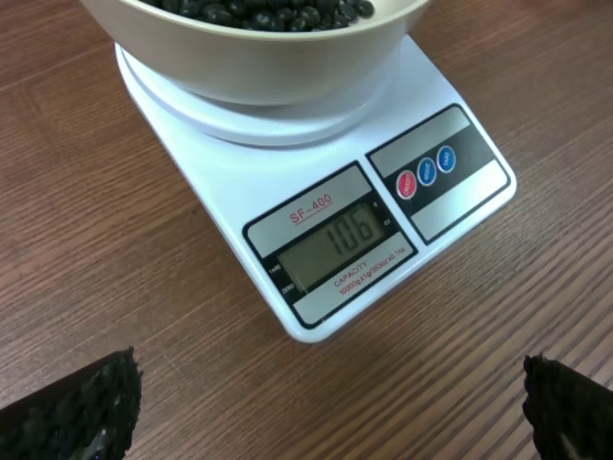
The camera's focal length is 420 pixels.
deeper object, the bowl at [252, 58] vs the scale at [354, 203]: the scale
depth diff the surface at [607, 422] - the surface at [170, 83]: -12.4cm
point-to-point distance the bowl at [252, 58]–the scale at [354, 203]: 9.0cm
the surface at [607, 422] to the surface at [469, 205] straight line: 15.9cm
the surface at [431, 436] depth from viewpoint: 19.3cm
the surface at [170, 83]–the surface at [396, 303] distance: 15.0cm
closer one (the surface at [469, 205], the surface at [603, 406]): the surface at [603, 406]
